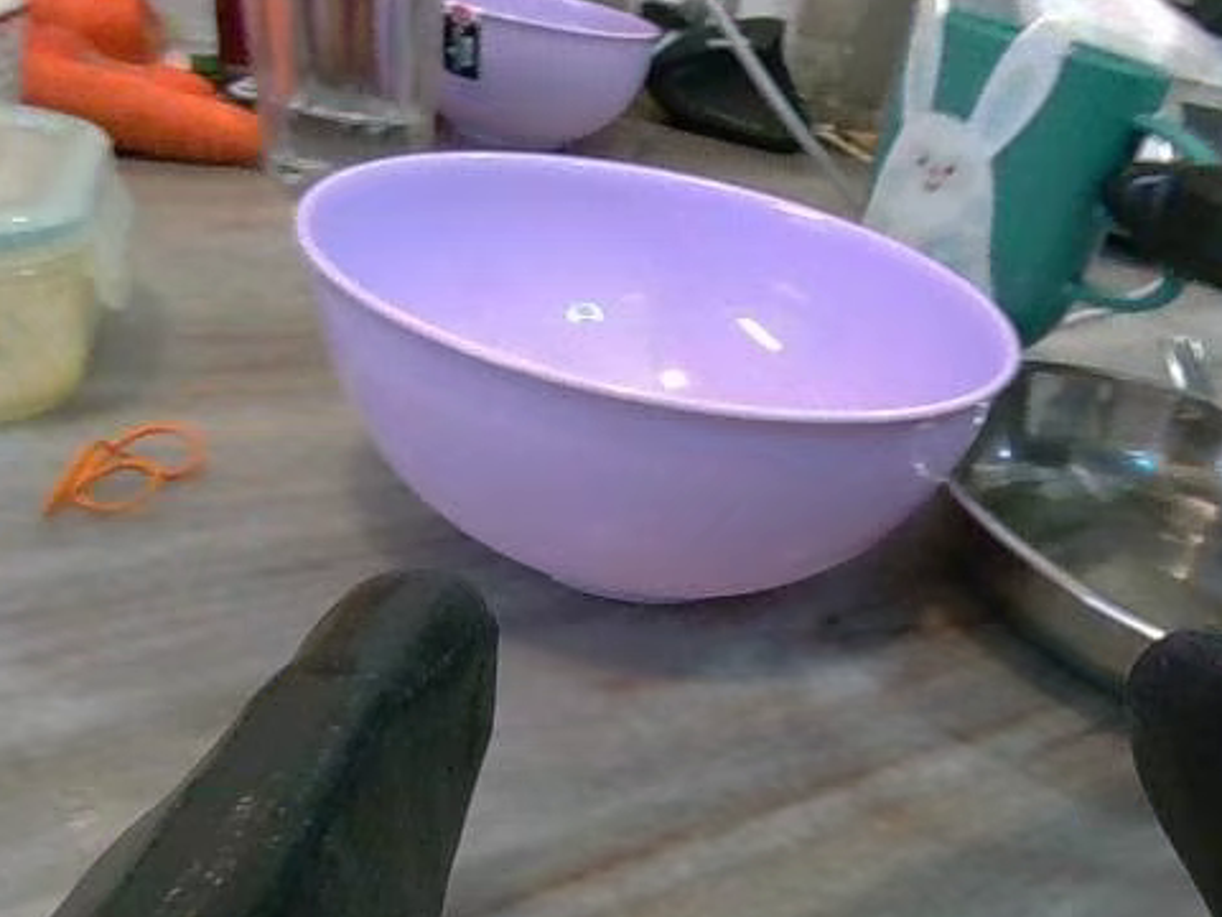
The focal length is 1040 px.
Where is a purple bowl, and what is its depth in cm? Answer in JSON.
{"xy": [660, 357], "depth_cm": 26.2}
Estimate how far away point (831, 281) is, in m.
0.26
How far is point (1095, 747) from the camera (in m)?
0.21
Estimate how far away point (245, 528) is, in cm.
20.9
